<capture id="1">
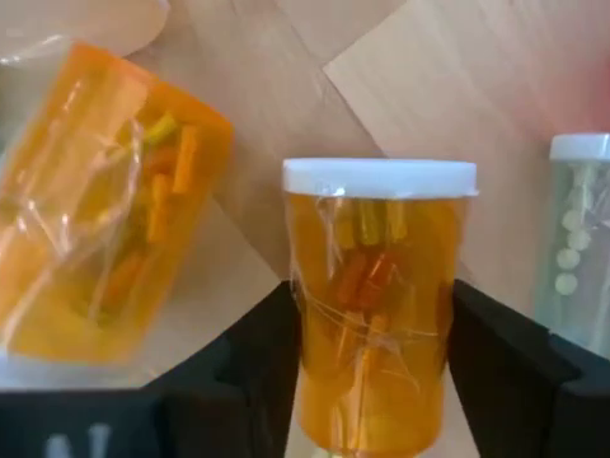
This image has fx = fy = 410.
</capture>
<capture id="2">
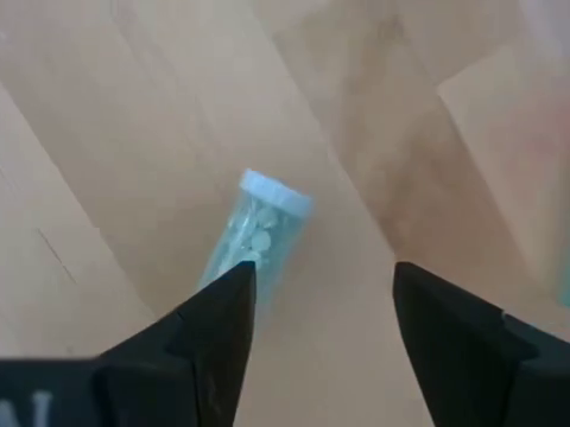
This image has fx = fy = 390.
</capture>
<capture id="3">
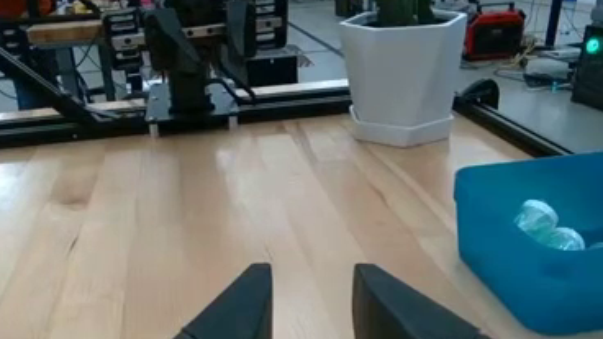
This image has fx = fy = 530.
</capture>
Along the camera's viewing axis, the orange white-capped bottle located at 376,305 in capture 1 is 3.5in out.
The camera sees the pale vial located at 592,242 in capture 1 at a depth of 4.2in.
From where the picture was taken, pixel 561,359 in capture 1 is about 2.4in away.
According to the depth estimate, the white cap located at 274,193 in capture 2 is 4.9in from the camera.
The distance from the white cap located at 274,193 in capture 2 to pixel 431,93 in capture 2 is 3.1in.
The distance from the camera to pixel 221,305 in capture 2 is 2.9in.
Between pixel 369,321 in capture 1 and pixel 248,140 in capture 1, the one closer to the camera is pixel 369,321 in capture 1.
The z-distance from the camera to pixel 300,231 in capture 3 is 18.3in.
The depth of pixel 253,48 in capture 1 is 4.6in.
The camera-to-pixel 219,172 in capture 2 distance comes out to 5.8in.
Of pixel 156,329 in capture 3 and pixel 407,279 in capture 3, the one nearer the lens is pixel 156,329 in capture 3.
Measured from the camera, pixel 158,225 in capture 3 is 18.9in away.
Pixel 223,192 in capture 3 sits 21.4in from the camera.
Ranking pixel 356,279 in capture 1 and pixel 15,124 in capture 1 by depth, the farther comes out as pixel 15,124 in capture 1.
